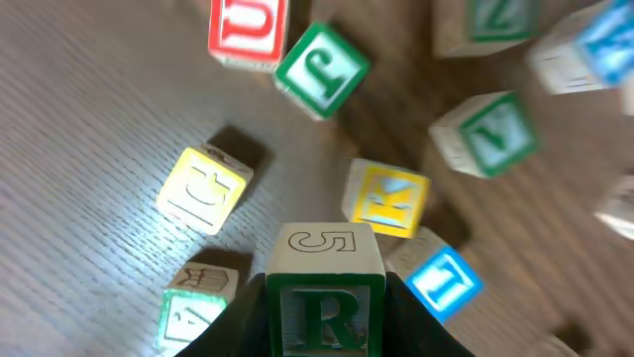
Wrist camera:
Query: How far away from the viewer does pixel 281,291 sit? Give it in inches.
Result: 3.2
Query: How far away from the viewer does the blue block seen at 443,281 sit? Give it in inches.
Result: 6.2
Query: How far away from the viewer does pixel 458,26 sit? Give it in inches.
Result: 5.7
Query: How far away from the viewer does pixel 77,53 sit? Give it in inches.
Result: 6.1
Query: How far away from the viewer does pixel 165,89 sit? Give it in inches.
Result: 6.3
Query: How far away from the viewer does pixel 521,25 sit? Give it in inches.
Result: 5.5
